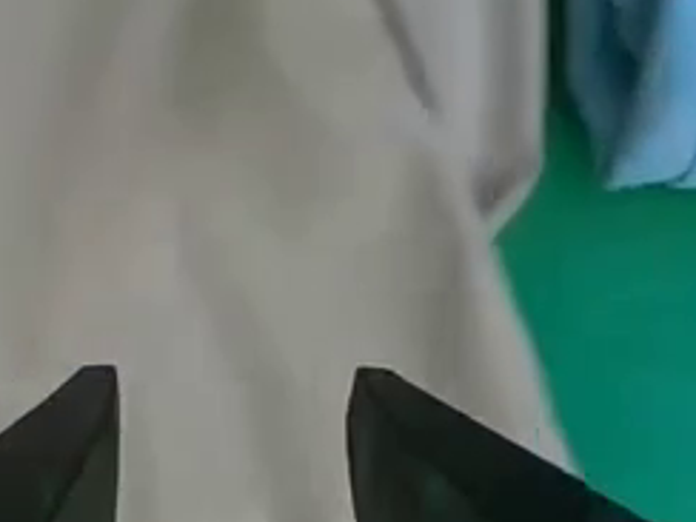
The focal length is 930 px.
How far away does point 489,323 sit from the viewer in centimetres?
18.6

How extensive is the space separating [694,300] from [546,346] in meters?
0.029

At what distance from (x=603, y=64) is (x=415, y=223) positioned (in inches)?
1.74

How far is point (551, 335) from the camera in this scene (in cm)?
19.1

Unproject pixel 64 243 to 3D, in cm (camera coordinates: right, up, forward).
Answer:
(-5.8, 0.4, 18.2)

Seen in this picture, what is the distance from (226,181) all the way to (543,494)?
0.386 feet

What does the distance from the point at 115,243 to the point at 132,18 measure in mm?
46

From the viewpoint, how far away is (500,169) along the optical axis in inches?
7.29

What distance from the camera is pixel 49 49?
0.594 feet

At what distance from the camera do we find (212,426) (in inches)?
7.27

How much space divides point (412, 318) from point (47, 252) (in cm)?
7.4

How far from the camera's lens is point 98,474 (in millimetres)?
83

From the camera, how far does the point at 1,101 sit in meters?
0.180

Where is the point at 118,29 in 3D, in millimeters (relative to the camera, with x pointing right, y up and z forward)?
(-46, 47, 182)

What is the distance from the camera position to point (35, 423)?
0.088 meters

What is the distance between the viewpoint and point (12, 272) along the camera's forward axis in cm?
18.0

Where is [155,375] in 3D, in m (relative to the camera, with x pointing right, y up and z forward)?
(-0.039, -0.023, 0.184)

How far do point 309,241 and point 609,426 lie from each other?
67mm
